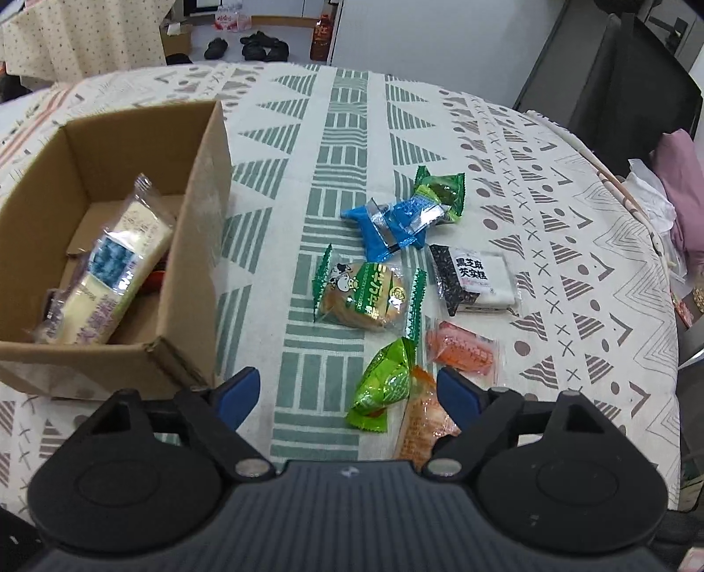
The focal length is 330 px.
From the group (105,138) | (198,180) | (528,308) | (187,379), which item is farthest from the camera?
(528,308)

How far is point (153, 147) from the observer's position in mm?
211

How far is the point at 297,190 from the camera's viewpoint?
0.291 metres

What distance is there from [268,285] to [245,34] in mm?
2327

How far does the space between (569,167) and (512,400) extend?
0.499 m

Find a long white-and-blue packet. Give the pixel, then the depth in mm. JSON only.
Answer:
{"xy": [112, 269], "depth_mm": 161}

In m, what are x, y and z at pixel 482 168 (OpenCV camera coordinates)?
(0.166, -0.154, 0.363)

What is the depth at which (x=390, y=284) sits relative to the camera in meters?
0.224

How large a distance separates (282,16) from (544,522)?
2.786 m

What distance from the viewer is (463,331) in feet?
0.716

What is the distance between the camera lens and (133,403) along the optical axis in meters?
0.076

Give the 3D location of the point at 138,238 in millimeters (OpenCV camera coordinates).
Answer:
(-132, -34, 173)

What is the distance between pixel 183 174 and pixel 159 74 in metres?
0.387

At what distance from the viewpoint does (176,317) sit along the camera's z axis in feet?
0.383

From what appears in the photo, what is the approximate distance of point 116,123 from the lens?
0.601 ft

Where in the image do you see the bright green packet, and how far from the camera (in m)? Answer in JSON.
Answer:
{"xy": [382, 386], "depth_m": 0.175}

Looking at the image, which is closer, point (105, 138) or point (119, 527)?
point (119, 527)

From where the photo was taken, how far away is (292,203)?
280 mm

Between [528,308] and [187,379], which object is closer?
[187,379]

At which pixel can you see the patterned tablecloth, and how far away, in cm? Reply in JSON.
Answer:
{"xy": [572, 247], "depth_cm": 31.6}
